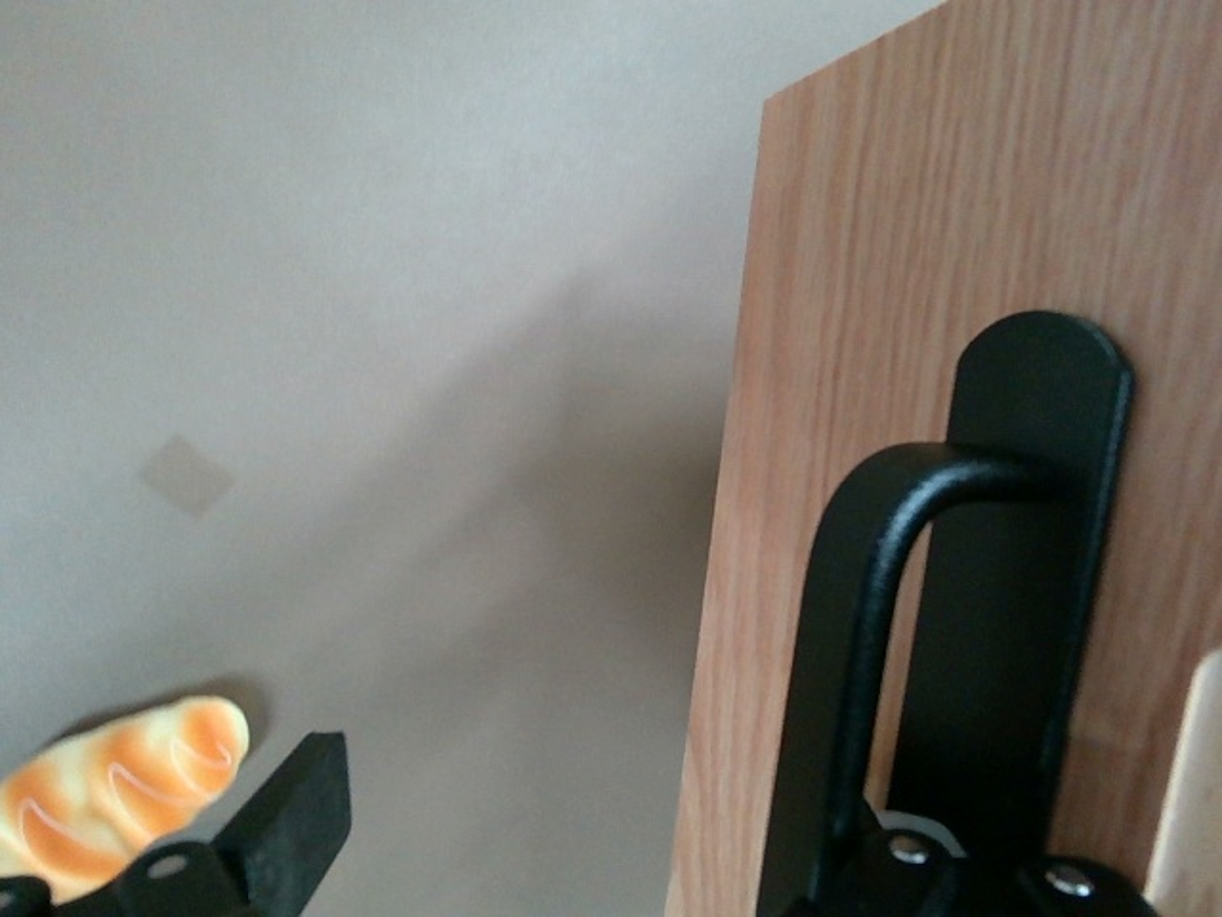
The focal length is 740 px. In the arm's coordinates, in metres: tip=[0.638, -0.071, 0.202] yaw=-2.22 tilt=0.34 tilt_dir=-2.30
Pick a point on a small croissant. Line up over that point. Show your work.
Small croissant: pixel (111, 788)
Spot straight below the gripper: (446, 506)
Gap right in the image ≈ -0.142 m
Gap up in the image ≈ -0.099 m
Image right, in the arm's axes = (cos(yaw), sin(yaw)) = (cos(-2.22), sin(-2.22)) = (-0.605, -0.797)
Image up, in the arm's axes = (-sin(yaw), cos(yaw)) = (0.797, -0.605)
Move = gap right × image right + gap up × image up = -0.142 × (-0.605, -0.797) + (-0.099) × (0.797, -0.605) = (0.007, 0.173) m
New position = tip + move = (0.638, -0.071) + (0.007, 0.173) = (0.645, 0.102) m
Distance to move = √(0.007² + 0.173²) = 0.173 m
Lined up to begin with (within 0.02 m)? 0.173 ≥ 0.02, so no
